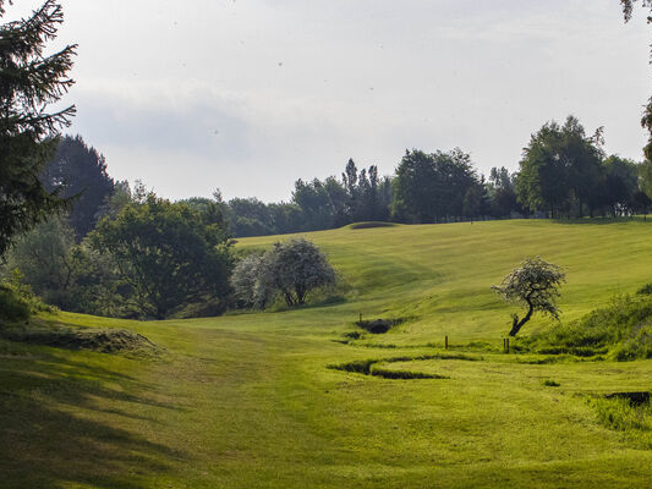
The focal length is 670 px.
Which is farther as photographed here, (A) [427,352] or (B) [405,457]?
(A) [427,352]

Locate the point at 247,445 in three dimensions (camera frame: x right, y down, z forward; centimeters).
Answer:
(-151, 398, 1357)

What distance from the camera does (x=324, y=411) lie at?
57.9 ft

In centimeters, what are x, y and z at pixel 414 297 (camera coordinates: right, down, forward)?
(853, 512, 6387)

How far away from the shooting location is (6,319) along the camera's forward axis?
2757 cm

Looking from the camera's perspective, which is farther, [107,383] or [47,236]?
[47,236]

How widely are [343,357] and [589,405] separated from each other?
610 inches

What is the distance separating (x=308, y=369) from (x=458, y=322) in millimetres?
23272

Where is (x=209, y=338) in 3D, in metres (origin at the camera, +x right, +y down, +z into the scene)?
(-6.09, 5.01, 36.91)

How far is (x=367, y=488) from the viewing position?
34.3 feet

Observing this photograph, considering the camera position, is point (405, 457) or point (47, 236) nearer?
point (405, 457)

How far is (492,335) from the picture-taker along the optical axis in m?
41.0

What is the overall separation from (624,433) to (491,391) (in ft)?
18.9

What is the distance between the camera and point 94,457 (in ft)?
37.8

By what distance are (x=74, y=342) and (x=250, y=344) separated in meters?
11.8

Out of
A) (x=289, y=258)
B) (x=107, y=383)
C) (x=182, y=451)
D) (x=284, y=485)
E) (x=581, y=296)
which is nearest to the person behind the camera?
(x=284, y=485)

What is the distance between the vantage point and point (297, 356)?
32.1 metres

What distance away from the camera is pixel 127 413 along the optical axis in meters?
15.8

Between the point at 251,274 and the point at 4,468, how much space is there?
68.3 metres

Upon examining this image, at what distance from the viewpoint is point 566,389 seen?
19983mm

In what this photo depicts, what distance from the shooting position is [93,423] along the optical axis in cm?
1420

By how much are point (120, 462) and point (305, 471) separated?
2978 millimetres

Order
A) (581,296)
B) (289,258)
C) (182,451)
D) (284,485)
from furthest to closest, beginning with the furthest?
1. (289,258)
2. (581,296)
3. (182,451)
4. (284,485)
